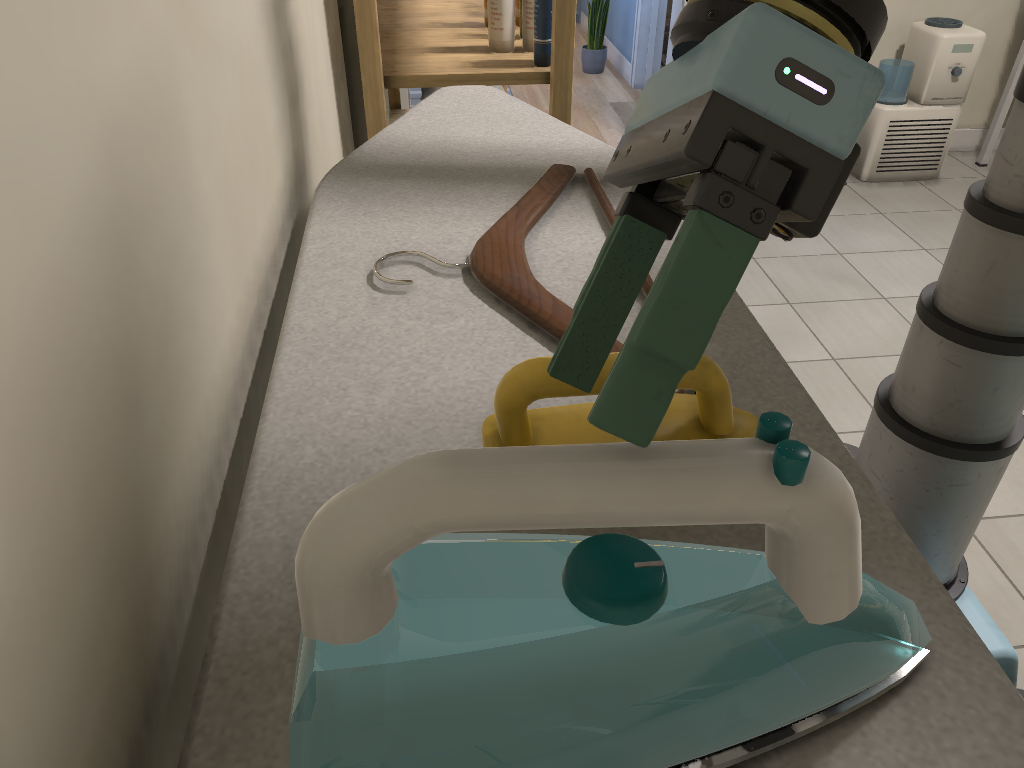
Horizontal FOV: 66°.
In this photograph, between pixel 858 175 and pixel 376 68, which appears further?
pixel 858 175

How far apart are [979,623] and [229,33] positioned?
1.070 m

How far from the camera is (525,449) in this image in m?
0.271

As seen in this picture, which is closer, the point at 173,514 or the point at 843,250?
the point at 173,514

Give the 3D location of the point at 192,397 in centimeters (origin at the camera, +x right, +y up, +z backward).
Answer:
(-18.5, -0.8, -45.4)

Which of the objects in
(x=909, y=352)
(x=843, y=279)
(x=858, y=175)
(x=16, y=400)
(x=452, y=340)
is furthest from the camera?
(x=858, y=175)

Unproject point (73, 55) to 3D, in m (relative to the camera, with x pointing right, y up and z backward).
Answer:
(-0.183, 0.137, -0.326)

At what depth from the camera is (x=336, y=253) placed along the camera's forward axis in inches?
28.02

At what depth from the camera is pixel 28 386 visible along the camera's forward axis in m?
0.274

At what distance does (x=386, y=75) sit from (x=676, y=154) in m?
1.234

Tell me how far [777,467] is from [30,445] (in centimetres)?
25.9

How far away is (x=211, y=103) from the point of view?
21.12 inches

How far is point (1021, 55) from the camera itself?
3.062 meters

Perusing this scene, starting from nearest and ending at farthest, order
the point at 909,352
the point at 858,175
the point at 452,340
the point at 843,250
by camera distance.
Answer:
the point at 452,340 → the point at 909,352 → the point at 843,250 → the point at 858,175

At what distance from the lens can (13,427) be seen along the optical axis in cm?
26.2

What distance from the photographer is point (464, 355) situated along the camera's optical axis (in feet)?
1.894

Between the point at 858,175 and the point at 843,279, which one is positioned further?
the point at 858,175

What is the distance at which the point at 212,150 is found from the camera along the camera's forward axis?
53.1cm

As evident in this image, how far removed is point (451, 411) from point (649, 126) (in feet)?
0.905

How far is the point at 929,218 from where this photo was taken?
2.901m

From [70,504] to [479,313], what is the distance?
0.371 meters

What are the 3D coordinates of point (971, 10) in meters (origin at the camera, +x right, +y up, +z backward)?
(1.841, 1.496, -3.140)

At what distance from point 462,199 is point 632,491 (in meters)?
0.600
